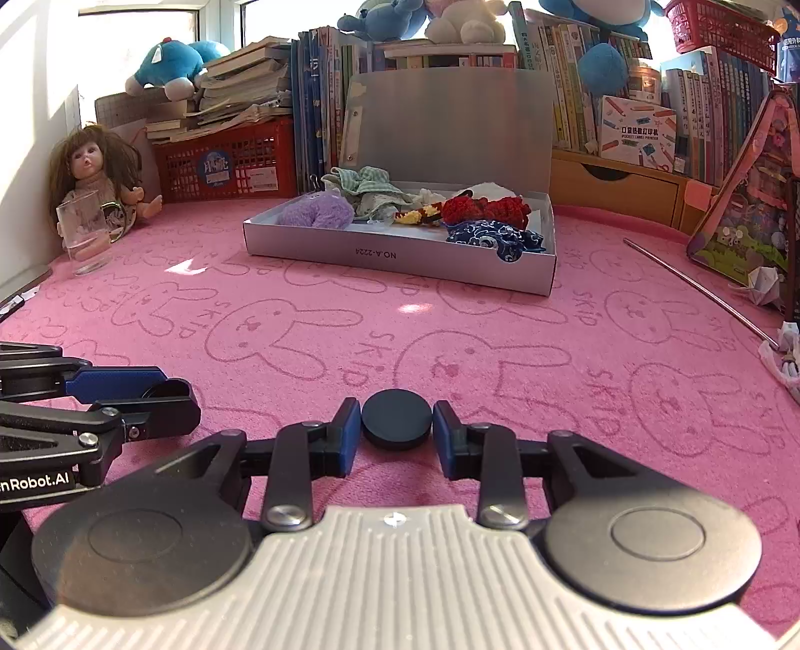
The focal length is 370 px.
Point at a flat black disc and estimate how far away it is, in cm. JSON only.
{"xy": [396, 419], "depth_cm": 15.1}
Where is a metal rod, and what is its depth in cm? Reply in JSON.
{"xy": [701, 289], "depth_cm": 28.7}
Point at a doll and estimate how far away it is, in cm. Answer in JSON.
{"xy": [95, 170], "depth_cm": 45.7}
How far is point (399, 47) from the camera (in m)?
0.471
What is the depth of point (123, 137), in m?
0.569
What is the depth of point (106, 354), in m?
0.225
